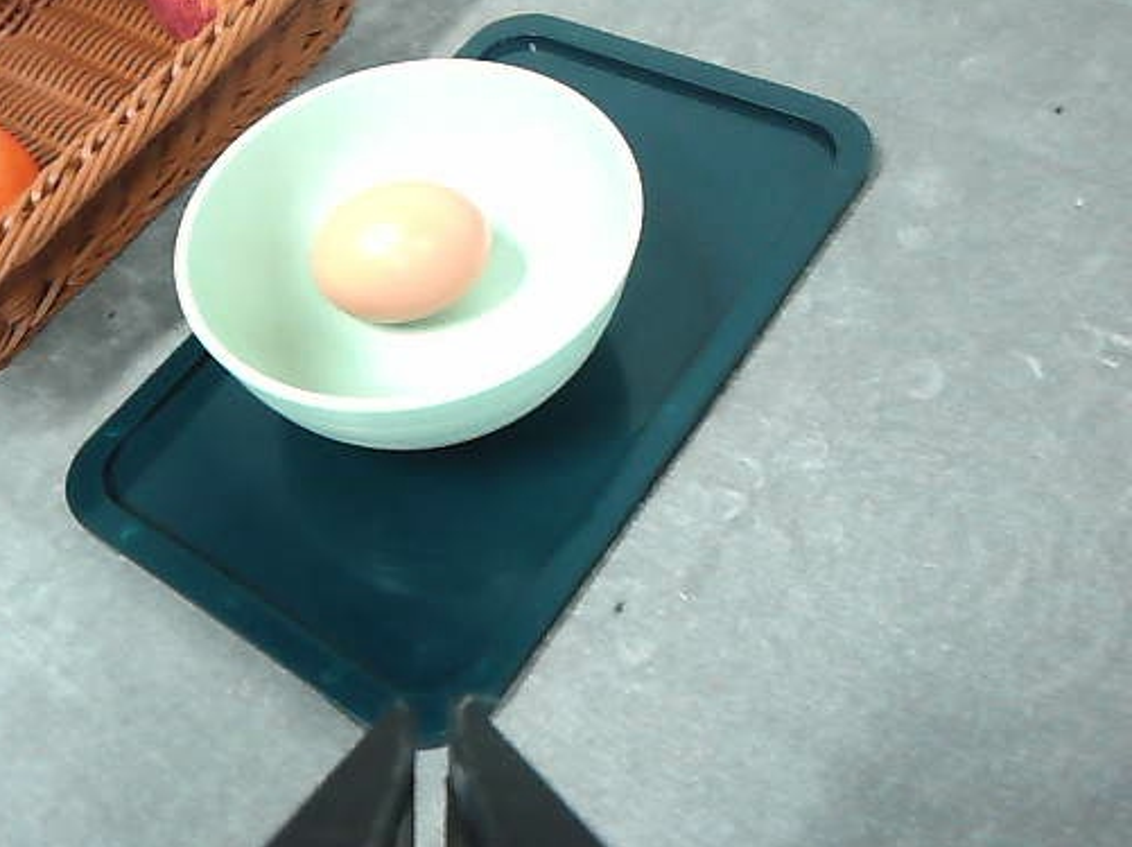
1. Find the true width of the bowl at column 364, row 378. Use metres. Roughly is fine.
approx. 0.13 metres
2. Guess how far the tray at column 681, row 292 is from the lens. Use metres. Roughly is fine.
approx. 0.34 metres
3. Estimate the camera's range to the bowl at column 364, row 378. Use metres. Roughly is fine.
approx. 0.32 metres
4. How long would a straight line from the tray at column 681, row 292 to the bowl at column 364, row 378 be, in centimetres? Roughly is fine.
approx. 11 centimetres
